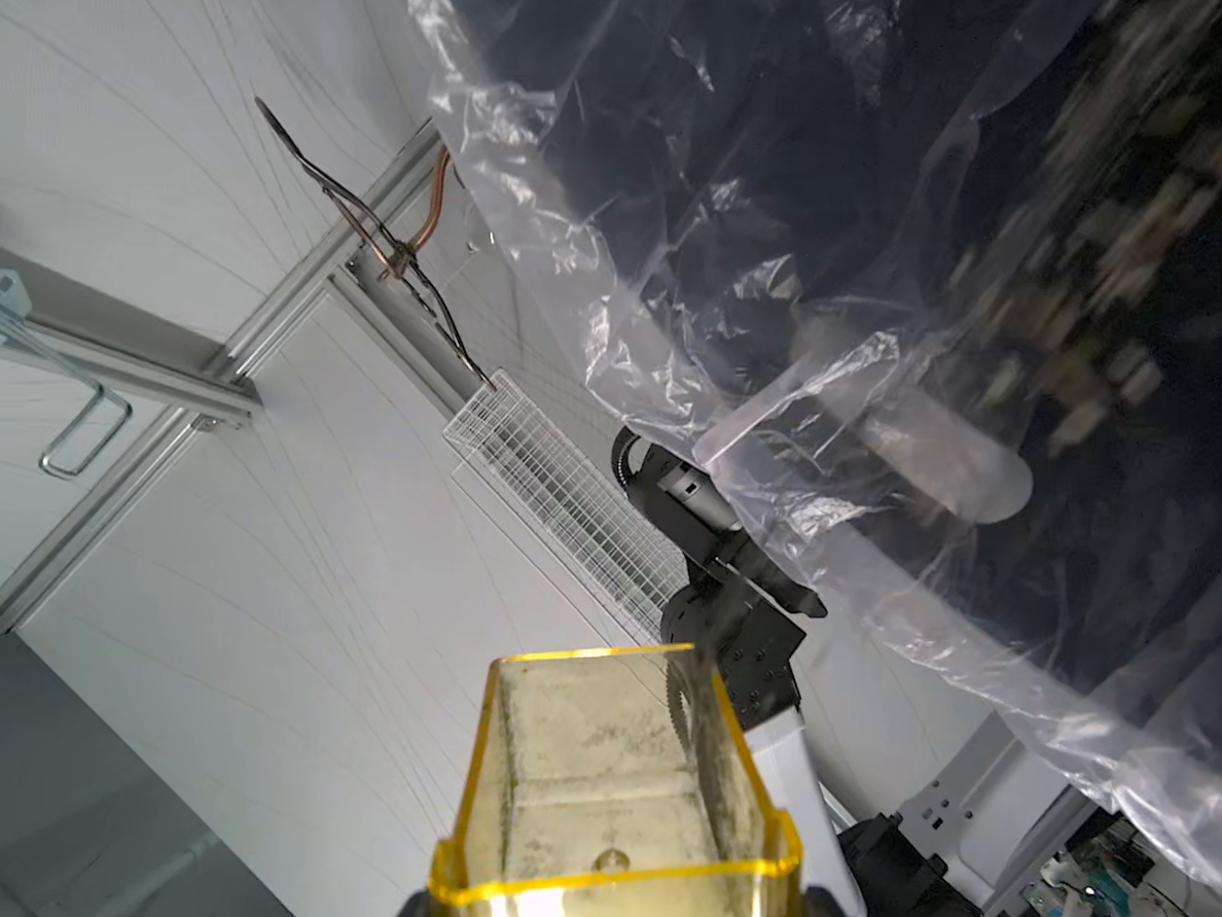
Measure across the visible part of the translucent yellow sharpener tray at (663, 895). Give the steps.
True span: about 4.6 cm
Edge pixels: (429, 882), (800, 844)
Span in the image = sqrt((800 - 429)^2 + (882 - 844)^2) = 373 px
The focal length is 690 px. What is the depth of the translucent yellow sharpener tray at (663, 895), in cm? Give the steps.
Depth = focal length * true span / span in the image = 690 * 4.6 / 373 = 8.5 cm
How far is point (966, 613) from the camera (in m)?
0.183
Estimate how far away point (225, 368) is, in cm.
75.3
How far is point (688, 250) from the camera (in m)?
0.195
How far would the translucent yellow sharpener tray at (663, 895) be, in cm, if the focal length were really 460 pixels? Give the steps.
Depth = focal length * true span / span in the image = 460 * 4.6 / 373 = 5.7 cm
